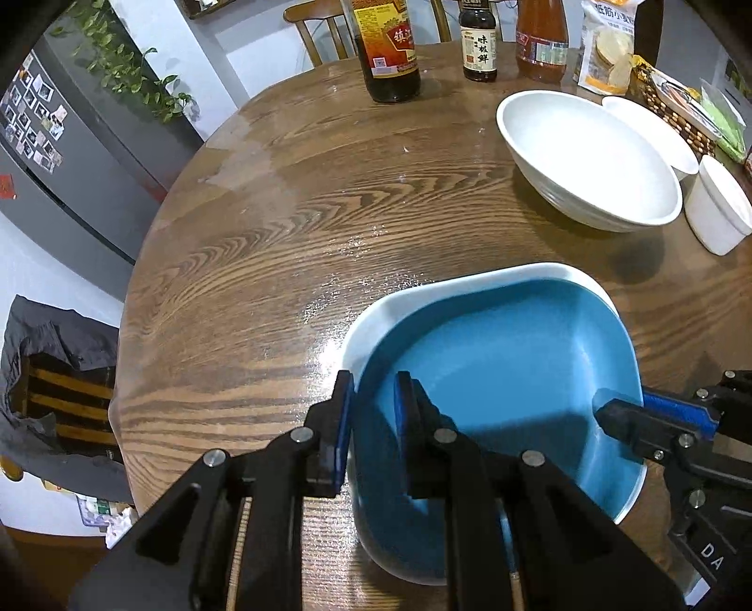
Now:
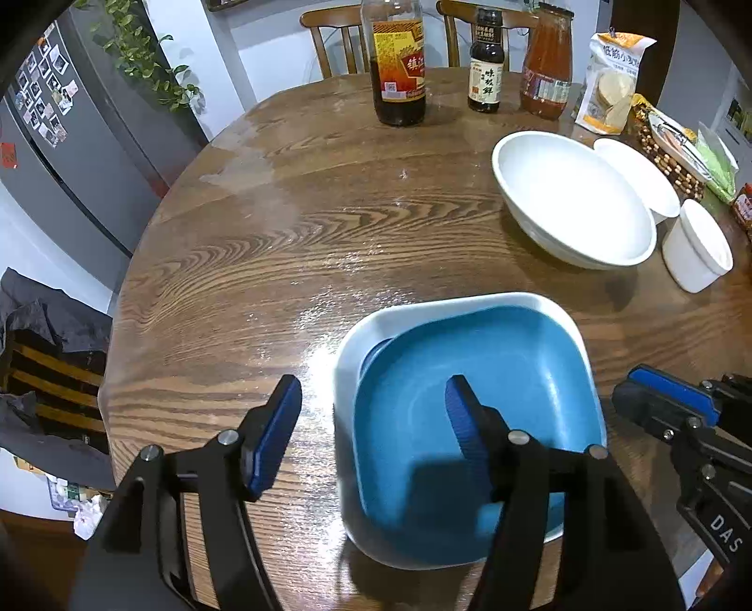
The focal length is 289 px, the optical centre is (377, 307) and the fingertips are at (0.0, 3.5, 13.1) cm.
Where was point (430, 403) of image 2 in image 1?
[448, 393]
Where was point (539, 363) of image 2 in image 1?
[574, 340]
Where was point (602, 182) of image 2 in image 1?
[616, 139]
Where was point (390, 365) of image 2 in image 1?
[402, 356]
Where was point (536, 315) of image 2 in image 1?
[568, 286]
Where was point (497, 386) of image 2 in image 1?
[524, 368]
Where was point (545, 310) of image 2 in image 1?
[577, 280]
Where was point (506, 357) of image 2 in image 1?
[536, 336]
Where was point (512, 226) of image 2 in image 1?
[526, 193]
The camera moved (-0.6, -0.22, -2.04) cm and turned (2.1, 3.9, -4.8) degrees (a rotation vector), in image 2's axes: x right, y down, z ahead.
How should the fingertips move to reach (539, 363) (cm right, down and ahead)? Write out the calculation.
Same point in image 1: (574, 340)
Lens distortion: too large to triangulate
Depth: about 14.7 cm
Right of the camera: about 9.4 cm
Down from the camera: about 3.2 cm
Offset = (right, down, depth) - fingertips = (9.4, 3.2, 14.7) - (0.0, 3.5, 13.1) = (9.4, -0.3, 1.6) cm
Would the fingertips close on that exact spot? no
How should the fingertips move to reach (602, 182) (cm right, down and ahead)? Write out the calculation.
Same point in image 1: (616, 139)
Lens distortion: too large to triangulate
Depth: about 18.2 cm
Right of the camera: about 20.3 cm
Down from the camera: about -11.3 cm
Offset = (right, down, depth) - fingertips = (20.3, -11.3, 18.2) - (0.0, 3.5, 13.1) = (20.3, -14.8, 5.1) cm
Would the fingertips close on that exact spot? no
